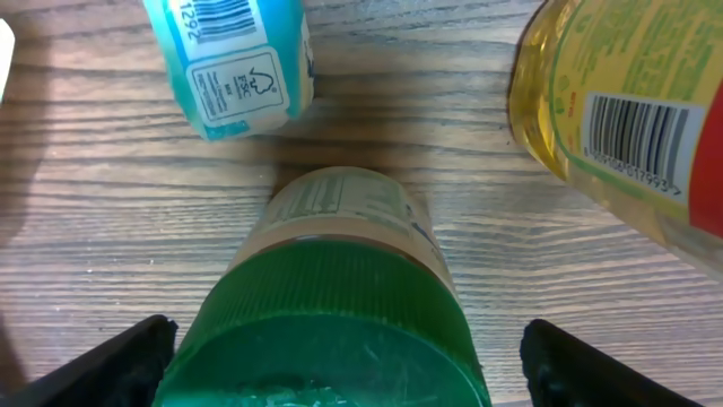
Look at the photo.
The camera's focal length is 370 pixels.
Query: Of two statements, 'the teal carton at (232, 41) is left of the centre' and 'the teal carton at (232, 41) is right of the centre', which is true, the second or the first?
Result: the first
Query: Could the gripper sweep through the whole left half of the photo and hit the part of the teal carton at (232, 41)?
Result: yes
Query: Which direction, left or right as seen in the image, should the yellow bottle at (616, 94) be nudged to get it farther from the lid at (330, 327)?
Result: right
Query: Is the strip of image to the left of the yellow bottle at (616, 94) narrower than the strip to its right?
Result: no
